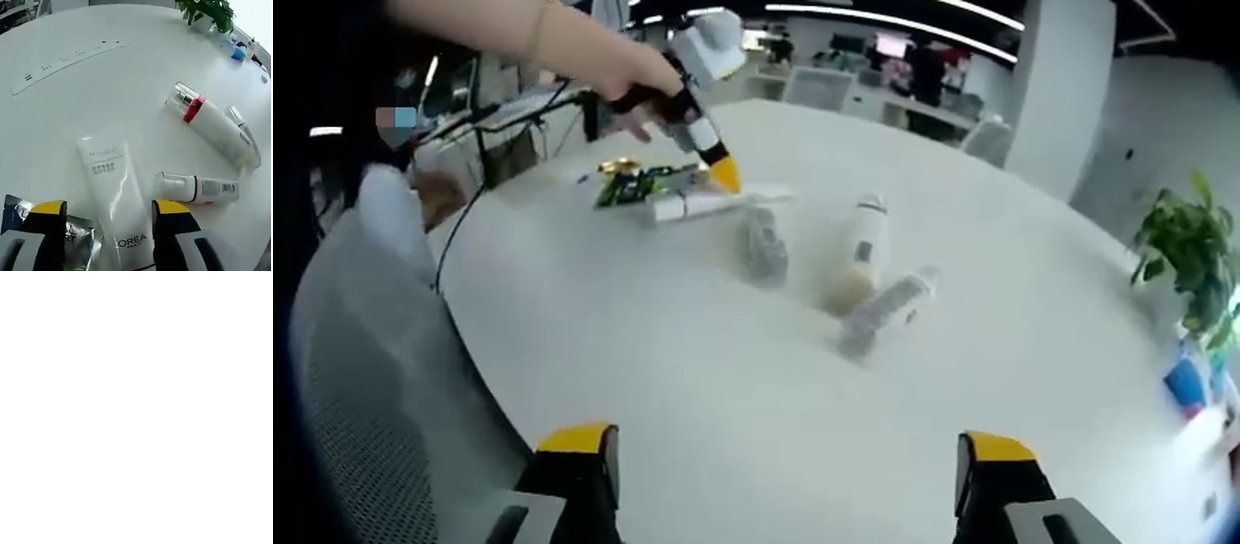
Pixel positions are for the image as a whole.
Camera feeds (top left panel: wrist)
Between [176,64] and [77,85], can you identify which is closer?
[77,85]

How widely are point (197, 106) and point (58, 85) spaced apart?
0.217 metres

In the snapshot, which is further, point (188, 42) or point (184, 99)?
point (188, 42)

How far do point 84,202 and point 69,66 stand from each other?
0.785 feet

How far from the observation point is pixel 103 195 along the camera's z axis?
0.448 ft

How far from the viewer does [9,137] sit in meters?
0.144

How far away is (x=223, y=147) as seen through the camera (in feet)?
0.621

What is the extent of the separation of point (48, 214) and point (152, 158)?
0.428ft

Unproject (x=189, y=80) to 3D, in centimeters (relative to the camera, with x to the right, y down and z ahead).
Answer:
(12.0, -11.7, 27.9)

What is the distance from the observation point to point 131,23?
1.371 feet

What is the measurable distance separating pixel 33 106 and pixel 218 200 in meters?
0.287

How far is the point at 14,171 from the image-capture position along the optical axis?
12.7 cm

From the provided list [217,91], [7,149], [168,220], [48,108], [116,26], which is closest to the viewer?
[168,220]

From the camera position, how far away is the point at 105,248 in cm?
11.4

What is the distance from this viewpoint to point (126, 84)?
23.0 cm

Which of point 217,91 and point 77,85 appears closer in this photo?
point 77,85

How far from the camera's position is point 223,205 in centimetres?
16.2

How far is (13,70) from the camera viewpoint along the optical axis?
0.681ft

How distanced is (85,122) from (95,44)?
0.757ft

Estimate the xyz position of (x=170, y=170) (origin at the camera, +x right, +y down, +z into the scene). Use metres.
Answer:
(0.045, 0.043, 0.172)

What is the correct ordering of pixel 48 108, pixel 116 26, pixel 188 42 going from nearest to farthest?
pixel 48 108 → pixel 116 26 → pixel 188 42

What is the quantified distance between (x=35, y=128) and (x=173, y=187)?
18.4 cm

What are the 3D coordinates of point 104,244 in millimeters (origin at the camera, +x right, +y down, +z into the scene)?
(-27, 114, 117)
